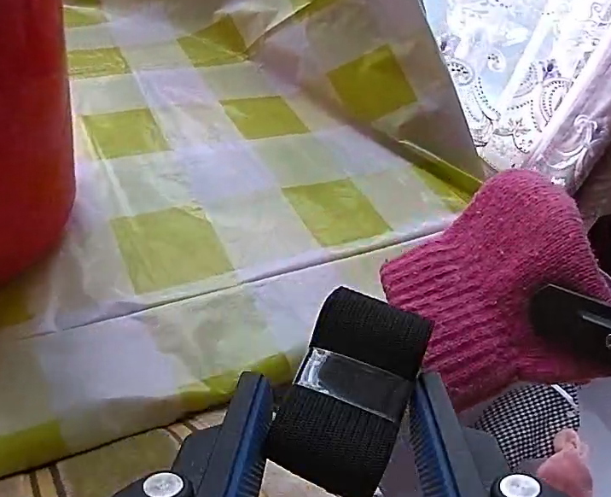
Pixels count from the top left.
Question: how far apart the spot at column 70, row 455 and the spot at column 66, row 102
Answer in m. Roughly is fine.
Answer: 0.16 m.

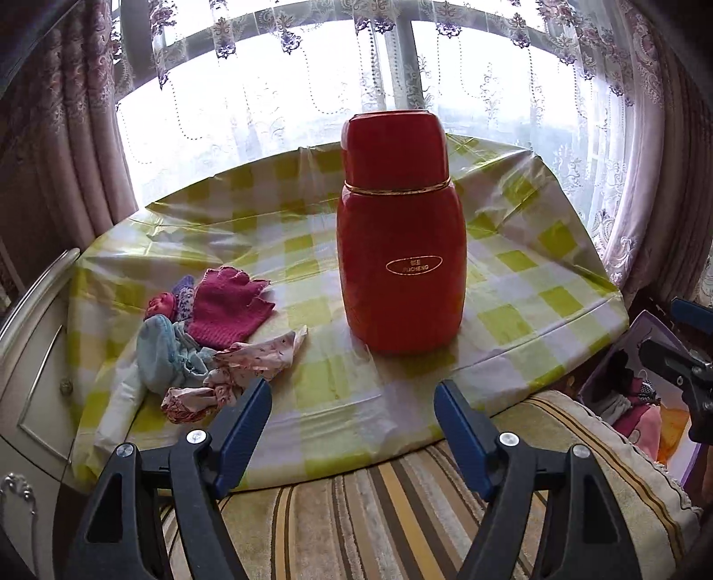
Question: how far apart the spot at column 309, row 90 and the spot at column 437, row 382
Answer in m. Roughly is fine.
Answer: 0.69 m.

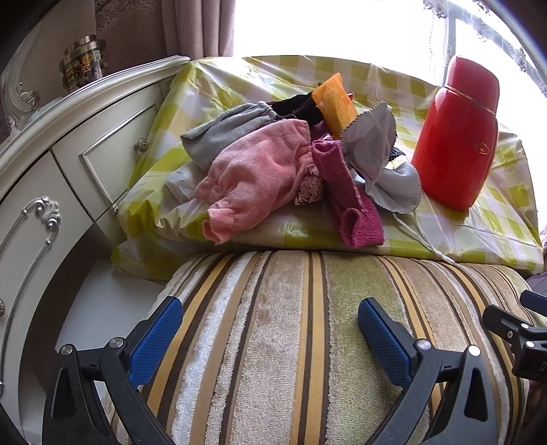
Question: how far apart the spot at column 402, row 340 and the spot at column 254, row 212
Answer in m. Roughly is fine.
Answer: 0.16 m.

